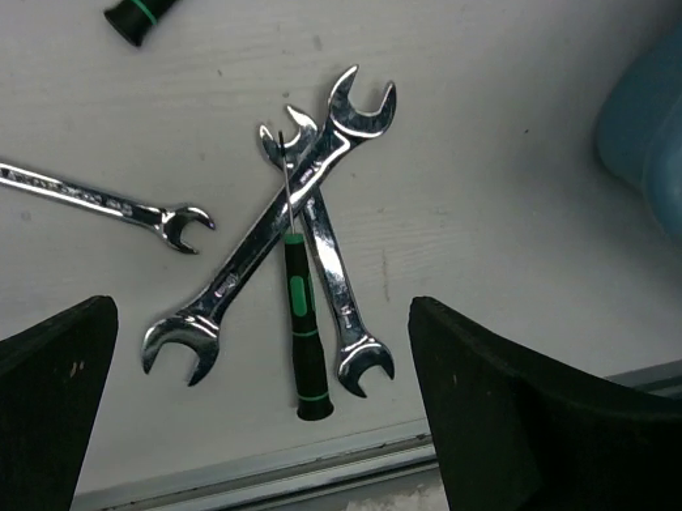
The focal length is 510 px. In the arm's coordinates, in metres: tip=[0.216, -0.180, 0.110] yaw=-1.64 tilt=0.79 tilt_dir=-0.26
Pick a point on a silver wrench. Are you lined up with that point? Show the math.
Silver wrench: pixel (362, 352)
Spot straight below the gripper: (228, 260)
Error right in the image ≈ 0.072 m
Error up in the image ≈ -0.052 m
Image right, in the arm's axes = (cos(yaw), sin(yaw)) = (cos(-1.64), sin(-1.64)) = (-0.069, -0.998)
Image up, in the arm's axes = (-sin(yaw), cos(yaw)) = (0.998, -0.069)
Move = error right × image right + error up × image up = 0.072 × (-0.069, -0.998) + (-0.052) × (0.998, -0.069) = (-0.057, -0.068) m
New position = tip + move = (0.216, -0.180) + (-0.057, -0.068) = (0.159, -0.248) m
Distance to move = √((-0.057)² + (-0.068)²) = 0.089 m
Lined up (within 0.02 m)? 0.089 ≥ 0.02, so no
